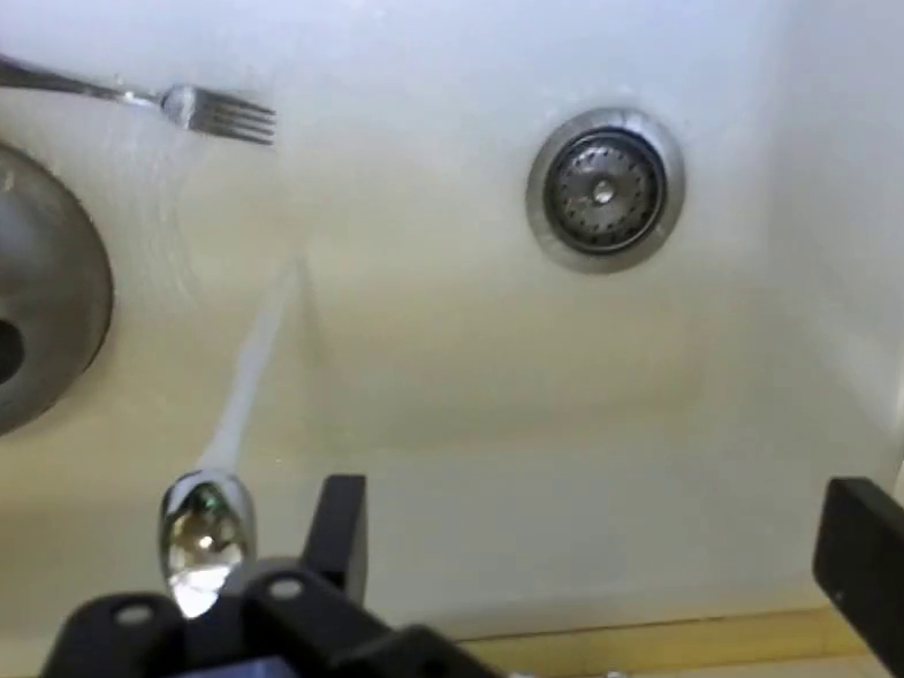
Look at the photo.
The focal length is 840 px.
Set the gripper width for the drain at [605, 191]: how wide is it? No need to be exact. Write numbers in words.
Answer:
eleven centimetres
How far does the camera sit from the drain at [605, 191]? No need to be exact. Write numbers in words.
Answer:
fifty-nine centimetres
